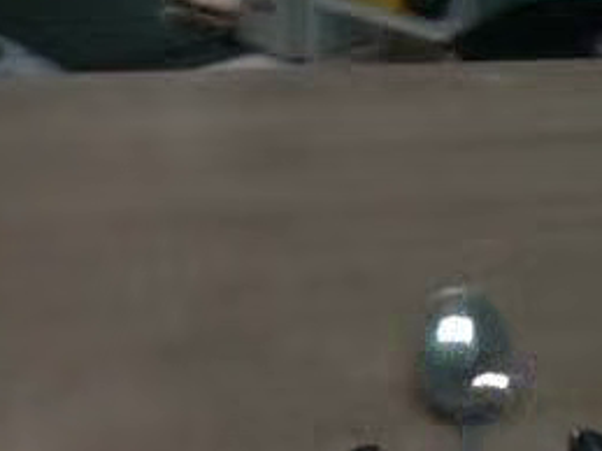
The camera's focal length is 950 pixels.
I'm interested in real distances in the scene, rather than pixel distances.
* **the spot at pixel (x=168, y=224) ↔ the spot at pixel (x=38, y=331) distance:** 10.3 cm
* **the spot at pixel (x=433, y=303) distance from lens:** 40.7 cm
* **Euclidean distance the spot at pixel (x=103, y=424) to the spot at pixel (x=433, y=303):** 14.8 cm
* **the spot at pixel (x=521, y=254) ↔ the spot at pixel (x=354, y=235) distance:** 8.1 cm
* **farther one between the spot at pixel (x=521, y=254) and the spot at pixel (x=103, y=424):** The spot at pixel (x=521, y=254)
* **the spot at pixel (x=354, y=235) depth:** 46.8 cm
